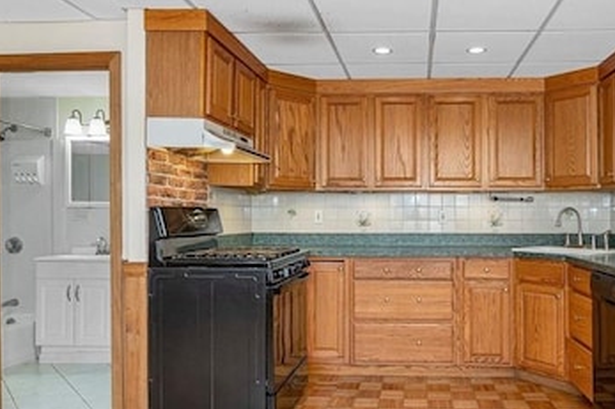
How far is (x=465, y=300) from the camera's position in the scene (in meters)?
4.05

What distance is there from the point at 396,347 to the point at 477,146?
1.60 metres

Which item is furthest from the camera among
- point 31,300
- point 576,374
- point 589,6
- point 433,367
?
point 31,300

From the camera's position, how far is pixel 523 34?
3.28 m

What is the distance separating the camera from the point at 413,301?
4.11 meters

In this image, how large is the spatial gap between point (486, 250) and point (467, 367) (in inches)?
33.2

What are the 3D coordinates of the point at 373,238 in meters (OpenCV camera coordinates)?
(0.54, 0.28, 4.83)

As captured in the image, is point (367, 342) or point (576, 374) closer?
point (576, 374)

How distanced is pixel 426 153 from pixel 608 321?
1.98 meters

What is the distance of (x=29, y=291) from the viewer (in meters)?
5.69

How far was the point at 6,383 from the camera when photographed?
4420 millimetres

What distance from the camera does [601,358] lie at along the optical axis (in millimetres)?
2918

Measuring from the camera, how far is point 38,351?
504 centimetres

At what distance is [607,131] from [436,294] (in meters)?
1.59

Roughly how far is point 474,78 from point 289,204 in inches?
70.0

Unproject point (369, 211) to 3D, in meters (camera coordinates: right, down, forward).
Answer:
(0.52, 0.06, 4.85)

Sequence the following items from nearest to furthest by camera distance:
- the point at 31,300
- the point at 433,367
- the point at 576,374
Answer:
the point at 576,374 < the point at 433,367 < the point at 31,300

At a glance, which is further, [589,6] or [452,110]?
[452,110]

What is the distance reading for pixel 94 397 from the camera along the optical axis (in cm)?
401

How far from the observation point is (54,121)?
5746mm

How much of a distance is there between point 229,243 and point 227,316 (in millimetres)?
1416

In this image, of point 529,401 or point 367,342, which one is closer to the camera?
point 529,401

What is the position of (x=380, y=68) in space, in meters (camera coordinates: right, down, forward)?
(0.52, -0.95, 4.14)
